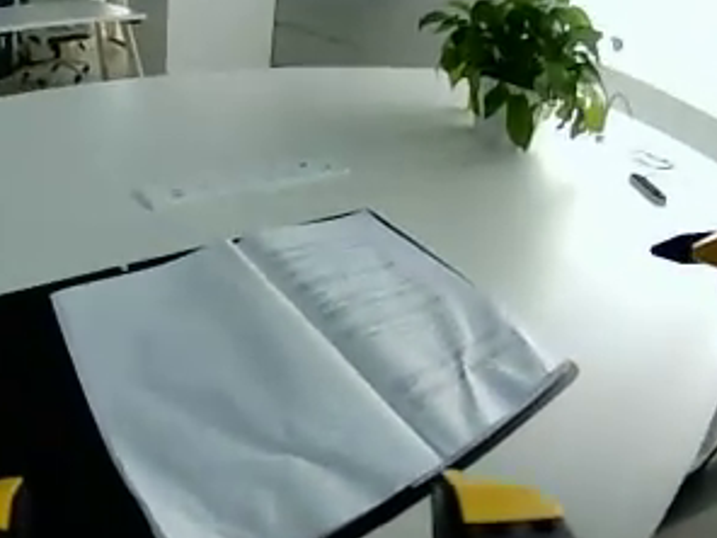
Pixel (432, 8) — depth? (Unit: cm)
Somewhere near 276.1 centimeters.
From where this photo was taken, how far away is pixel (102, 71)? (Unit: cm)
316.1 centimeters from the camera.
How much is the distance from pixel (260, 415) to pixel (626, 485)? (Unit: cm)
Roughly 29.4 centimeters.
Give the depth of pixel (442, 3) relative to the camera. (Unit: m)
I'd estimate 2.709 meters.
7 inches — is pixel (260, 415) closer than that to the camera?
no
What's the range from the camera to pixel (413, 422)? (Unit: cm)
That's 35.1 centimeters.
